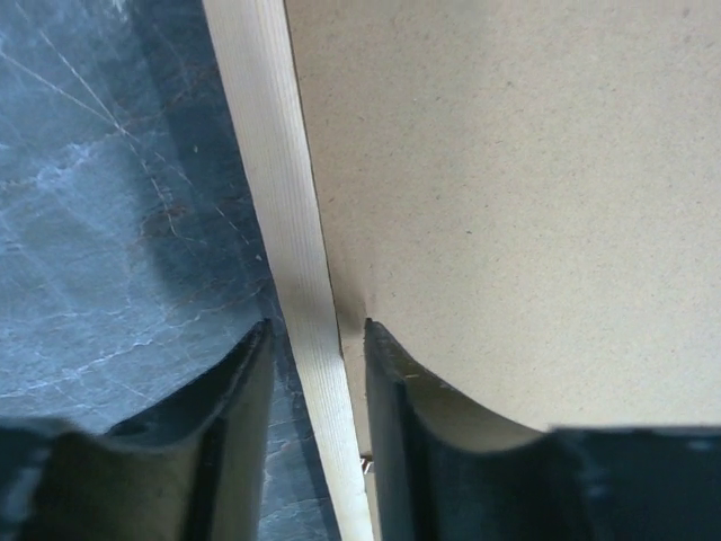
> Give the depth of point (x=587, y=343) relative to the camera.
19.3 cm
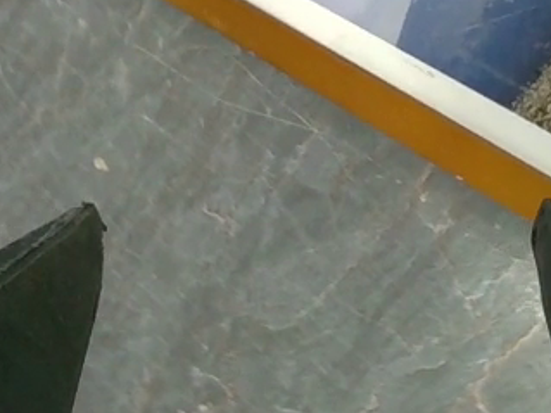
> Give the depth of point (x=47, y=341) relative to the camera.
12.5 cm
